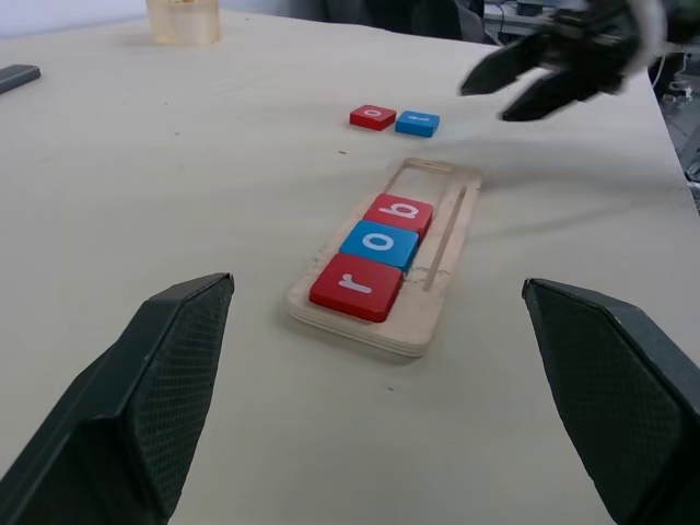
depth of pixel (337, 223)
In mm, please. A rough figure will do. 226
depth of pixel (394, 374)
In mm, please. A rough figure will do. 147
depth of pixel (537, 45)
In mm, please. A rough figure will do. 278
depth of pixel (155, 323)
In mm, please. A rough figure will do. 68
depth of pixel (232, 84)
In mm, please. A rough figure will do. 413
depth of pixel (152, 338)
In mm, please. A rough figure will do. 65
